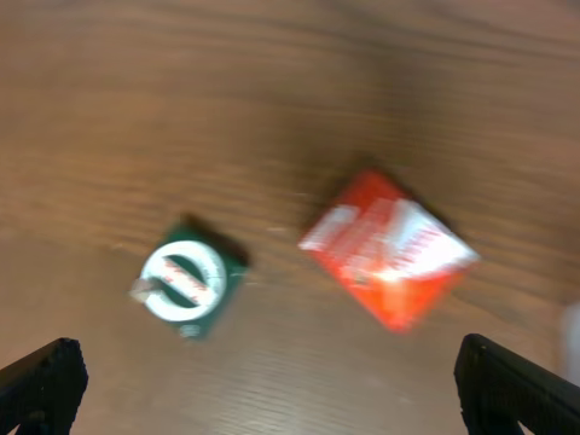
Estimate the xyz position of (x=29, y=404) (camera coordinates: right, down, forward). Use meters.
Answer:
(-0.050, 0.036, 0.071)

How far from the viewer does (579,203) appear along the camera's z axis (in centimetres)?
28.3

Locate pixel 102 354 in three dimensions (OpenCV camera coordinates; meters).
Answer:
(-0.148, 0.108, 0.297)

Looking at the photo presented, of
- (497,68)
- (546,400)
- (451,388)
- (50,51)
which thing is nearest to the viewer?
(546,400)

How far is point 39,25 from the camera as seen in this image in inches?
14.69

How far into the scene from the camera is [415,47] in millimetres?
321

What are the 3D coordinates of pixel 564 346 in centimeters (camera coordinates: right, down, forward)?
(17.7, 8.4, 26.5)

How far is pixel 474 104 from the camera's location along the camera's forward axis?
12.04 inches

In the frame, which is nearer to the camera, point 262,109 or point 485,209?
point 485,209

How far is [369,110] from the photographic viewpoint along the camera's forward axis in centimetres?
31.4

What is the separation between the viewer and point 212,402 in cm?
28.1

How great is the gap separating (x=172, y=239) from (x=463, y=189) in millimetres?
216

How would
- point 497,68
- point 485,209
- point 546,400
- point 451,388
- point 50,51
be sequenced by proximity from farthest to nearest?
point 50,51, point 497,68, point 485,209, point 451,388, point 546,400

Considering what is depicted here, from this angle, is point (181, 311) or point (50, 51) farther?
point (50, 51)

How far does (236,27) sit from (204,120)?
0.091 metres

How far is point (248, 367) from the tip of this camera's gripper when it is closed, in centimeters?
20.5

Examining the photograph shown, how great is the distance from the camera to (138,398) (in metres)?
0.287

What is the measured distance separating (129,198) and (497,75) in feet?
1.006

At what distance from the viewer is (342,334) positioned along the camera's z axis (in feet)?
0.925

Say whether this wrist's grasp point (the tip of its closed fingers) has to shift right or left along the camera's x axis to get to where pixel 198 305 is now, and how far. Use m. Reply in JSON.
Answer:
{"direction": "left", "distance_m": 0.056}

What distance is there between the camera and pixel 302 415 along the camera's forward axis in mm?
273

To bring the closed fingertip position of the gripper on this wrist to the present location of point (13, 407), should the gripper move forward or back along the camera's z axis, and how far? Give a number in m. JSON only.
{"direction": "back", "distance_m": 0.028}

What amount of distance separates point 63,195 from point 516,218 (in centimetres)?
36.1

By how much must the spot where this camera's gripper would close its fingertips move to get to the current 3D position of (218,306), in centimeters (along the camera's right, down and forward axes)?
(-4.4, 3.0, 18.4)

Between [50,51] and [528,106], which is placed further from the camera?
[50,51]

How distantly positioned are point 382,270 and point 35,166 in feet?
1.028

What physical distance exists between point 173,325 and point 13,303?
158 mm
